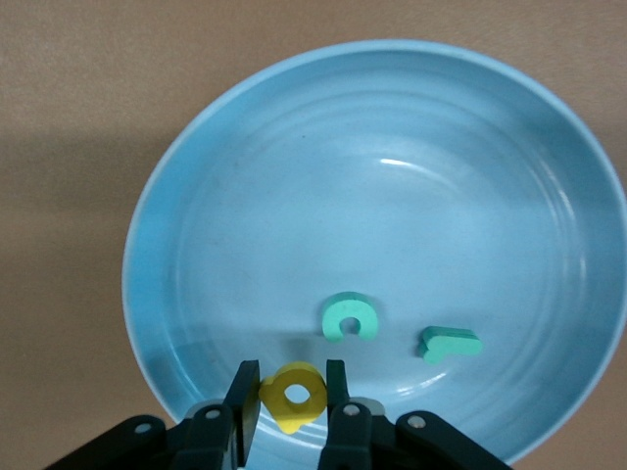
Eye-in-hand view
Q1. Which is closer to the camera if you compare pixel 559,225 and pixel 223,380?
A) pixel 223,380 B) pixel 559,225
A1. B) pixel 559,225

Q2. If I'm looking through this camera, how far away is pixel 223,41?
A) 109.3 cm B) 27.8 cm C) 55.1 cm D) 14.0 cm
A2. D) 14.0 cm

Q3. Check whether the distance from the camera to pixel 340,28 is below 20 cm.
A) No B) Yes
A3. B) Yes

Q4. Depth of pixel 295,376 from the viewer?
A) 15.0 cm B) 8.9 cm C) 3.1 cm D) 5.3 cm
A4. A) 15.0 cm

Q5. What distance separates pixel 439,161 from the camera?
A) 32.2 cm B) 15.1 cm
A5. B) 15.1 cm

